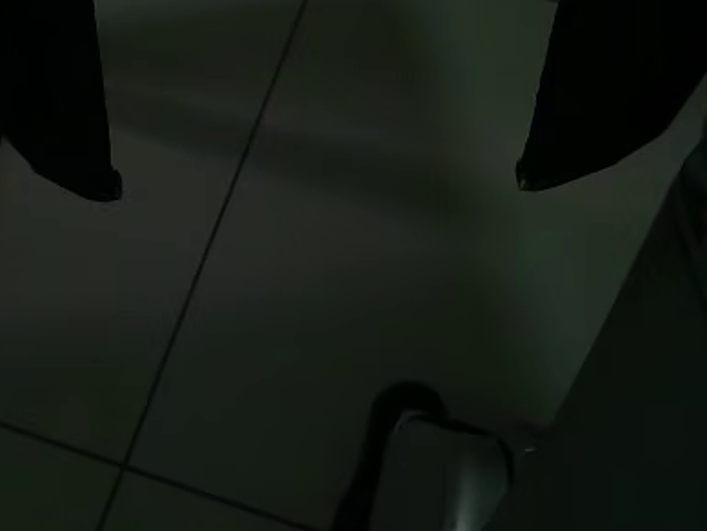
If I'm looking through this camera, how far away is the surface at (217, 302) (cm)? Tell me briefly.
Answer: The depth of the surface at (217, 302) is 60.1 cm.
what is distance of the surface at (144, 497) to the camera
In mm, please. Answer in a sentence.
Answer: The camera is separated from the surface at (144, 497) by 535 mm.
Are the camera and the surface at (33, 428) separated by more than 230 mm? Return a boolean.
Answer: True
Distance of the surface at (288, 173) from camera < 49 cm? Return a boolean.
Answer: False
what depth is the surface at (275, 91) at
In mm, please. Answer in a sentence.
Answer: The surface at (275, 91) has a depth from the camera of 690 mm.
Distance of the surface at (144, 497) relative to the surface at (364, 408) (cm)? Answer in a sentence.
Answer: The 3D distance between the surface at (364, 408) and the surface at (144, 497) comes to 18.4 cm.
